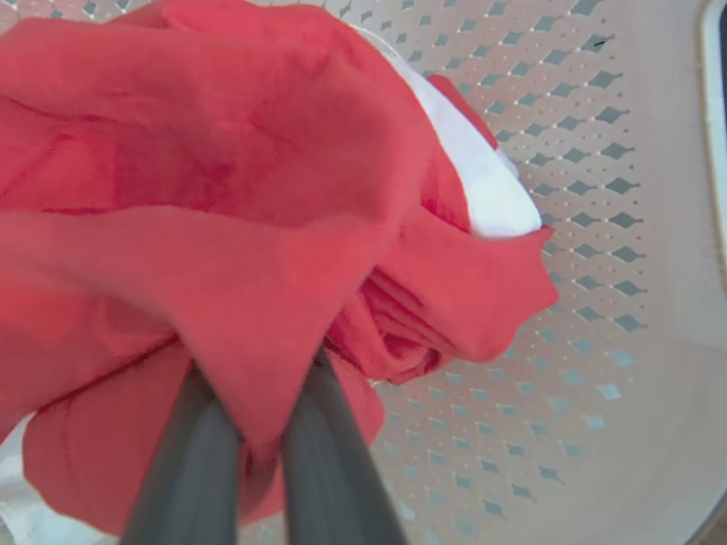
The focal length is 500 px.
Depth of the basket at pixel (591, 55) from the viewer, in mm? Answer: 185 millimetres from the camera.
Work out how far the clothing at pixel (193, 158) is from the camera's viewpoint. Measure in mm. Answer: Looks like 138 millimetres.
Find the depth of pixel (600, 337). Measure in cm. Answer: I'd say 21.0 centimetres.
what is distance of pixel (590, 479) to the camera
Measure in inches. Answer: 7.3 inches or so.
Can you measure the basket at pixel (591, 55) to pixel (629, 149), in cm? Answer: Around 3.5 centimetres, point to point.
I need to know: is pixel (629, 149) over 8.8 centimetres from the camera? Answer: yes
